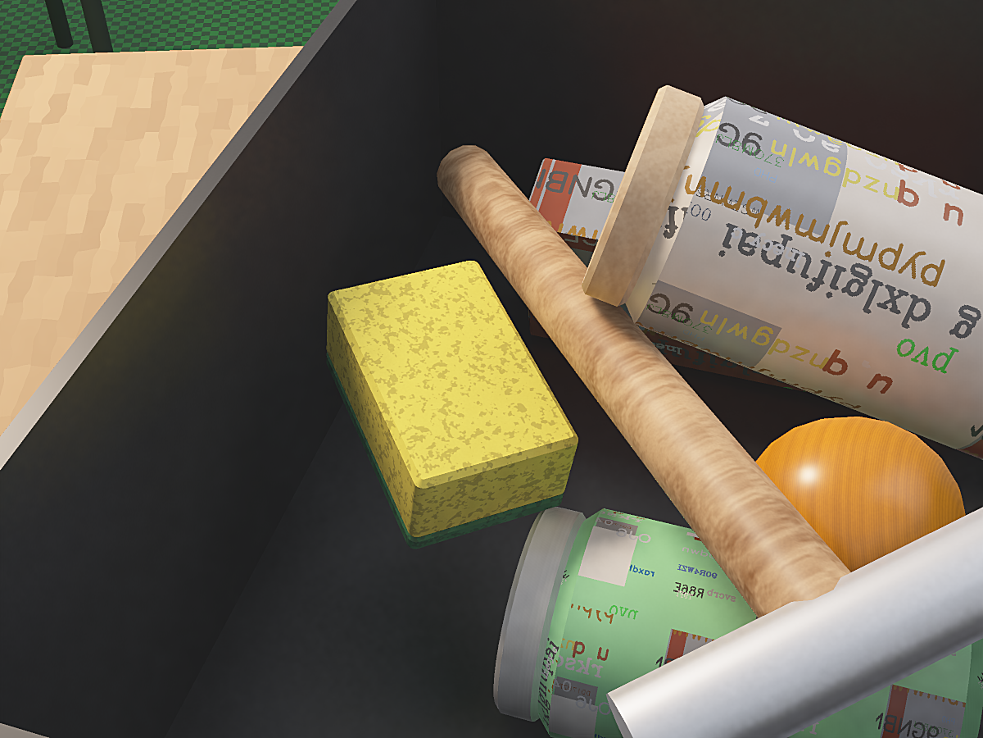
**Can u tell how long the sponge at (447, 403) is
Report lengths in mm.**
Maybe 92 millimeters.

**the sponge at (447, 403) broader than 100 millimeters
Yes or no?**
No.

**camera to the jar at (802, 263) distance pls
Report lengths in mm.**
Roughly 360 millimeters.

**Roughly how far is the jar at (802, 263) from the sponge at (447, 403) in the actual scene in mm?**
approx 119 millimeters

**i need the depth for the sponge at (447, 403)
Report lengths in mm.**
Estimated at 403 millimeters.

